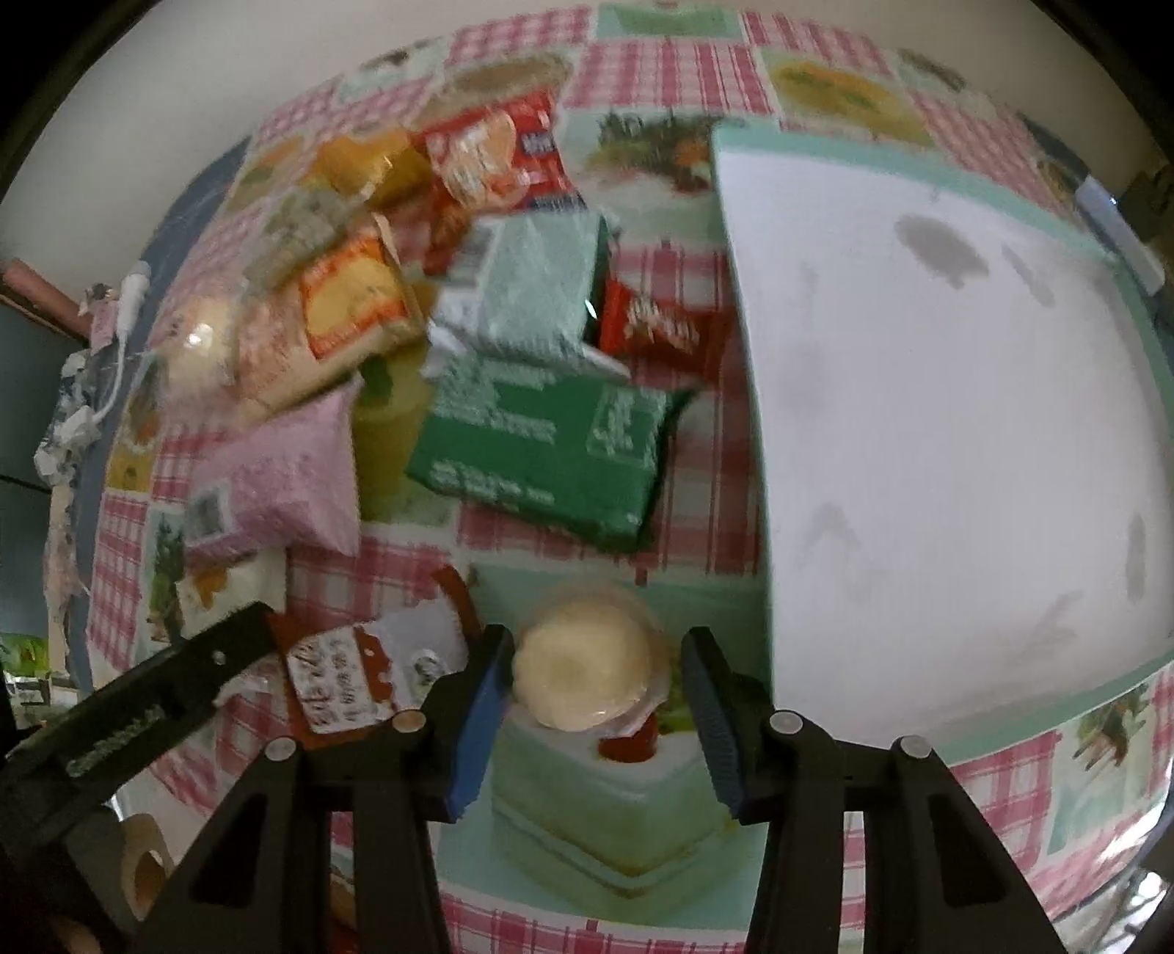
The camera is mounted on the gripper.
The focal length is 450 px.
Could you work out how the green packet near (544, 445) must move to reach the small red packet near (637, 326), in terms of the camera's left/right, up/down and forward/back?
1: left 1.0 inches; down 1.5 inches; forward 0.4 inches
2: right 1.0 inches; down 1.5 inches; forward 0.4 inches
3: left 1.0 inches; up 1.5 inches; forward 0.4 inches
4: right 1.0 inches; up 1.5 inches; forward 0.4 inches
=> 4
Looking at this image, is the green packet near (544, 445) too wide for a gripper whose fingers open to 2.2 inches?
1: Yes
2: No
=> 2
